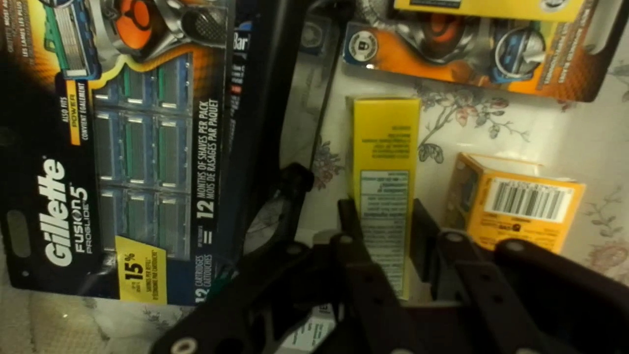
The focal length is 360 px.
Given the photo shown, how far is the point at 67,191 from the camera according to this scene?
0.211 meters

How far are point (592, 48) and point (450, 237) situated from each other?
132 mm

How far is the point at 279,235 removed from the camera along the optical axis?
0.729 ft

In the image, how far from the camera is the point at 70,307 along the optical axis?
265mm

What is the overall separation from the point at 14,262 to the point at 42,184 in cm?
6.0

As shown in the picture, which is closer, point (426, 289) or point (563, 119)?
point (563, 119)

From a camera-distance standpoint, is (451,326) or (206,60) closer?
(451,326)

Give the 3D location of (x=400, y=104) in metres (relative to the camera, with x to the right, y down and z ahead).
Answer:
(0.034, -0.030, 0.146)

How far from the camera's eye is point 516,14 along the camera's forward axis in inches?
6.06

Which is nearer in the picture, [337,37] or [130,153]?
[337,37]

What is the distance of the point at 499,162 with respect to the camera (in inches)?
8.17

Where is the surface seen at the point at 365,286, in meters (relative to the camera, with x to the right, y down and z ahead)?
(0.013, 0.028, 0.094)

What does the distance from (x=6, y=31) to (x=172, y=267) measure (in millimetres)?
154

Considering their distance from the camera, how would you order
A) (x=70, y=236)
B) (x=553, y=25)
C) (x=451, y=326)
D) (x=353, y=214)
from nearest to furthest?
(x=451, y=326) < (x=353, y=214) < (x=553, y=25) < (x=70, y=236)

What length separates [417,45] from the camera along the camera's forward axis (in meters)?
0.178

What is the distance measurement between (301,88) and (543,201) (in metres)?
0.138

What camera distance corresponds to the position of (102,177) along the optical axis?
0.209 meters

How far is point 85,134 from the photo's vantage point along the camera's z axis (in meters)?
0.201

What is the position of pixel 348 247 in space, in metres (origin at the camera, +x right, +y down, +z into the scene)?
(0.010, 0.023, 0.122)

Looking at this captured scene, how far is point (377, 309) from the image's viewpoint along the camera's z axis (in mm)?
86

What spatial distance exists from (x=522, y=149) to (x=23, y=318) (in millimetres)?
342

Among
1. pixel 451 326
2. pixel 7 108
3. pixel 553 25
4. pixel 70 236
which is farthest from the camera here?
pixel 70 236

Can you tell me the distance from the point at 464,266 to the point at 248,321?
0.203 ft
